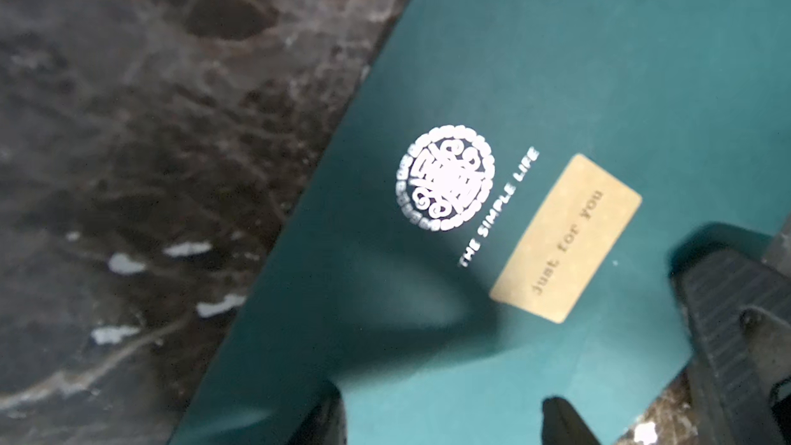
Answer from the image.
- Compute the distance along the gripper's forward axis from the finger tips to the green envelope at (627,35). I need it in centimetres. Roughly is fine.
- About 3 cm
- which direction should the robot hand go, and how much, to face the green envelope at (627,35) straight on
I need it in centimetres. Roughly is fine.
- 4 cm to the right and 7 cm up
